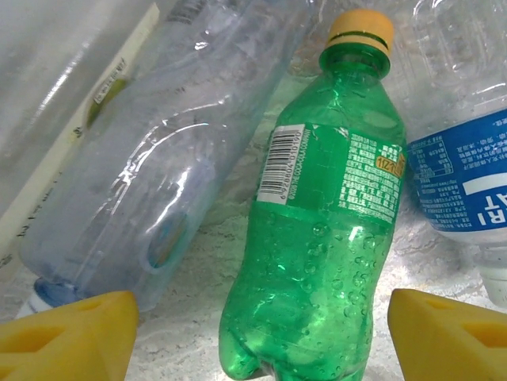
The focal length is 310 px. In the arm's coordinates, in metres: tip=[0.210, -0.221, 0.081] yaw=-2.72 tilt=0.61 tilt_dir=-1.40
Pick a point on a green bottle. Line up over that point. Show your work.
Green bottle: at (317, 238)
Where the gripper would land: (252, 296)
Gap right in the picture ≈ 0.021 m
Gap up in the picture ≈ 0.020 m
Picture right, in the arm's axes = (cos(yaw), sin(yaw)) = (cos(-2.72), sin(-2.72)) = (-0.912, -0.409)
Picture up, in the arm's axes = (-sin(yaw), cos(yaw)) = (0.409, -0.912)
Move = gap right · picture right + gap up · picture up = 0.021 · (-0.912, -0.409) + 0.020 · (0.409, -0.912) = (-0.011, -0.027) m
Goal = tip + move = (0.210, -0.221) + (-0.011, -0.027) = (0.199, -0.248) m
Distance to move = √((-0.011)² + (-0.027)²) = 0.029 m
Lined up before moving (within 0.02 m)? 0.029 ≥ 0.02, so no
